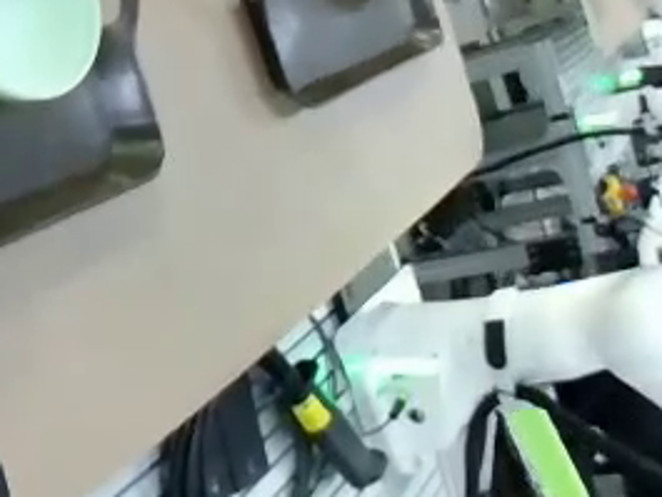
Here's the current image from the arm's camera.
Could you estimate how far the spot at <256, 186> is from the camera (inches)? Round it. approximately 27 in
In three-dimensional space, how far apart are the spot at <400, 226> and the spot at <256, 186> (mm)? approximately 257 mm
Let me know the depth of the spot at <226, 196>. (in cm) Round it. approximately 66 cm
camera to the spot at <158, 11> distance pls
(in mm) approximately 621 mm
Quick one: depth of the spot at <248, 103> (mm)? approximately 704 mm
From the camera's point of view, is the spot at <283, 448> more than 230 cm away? nope
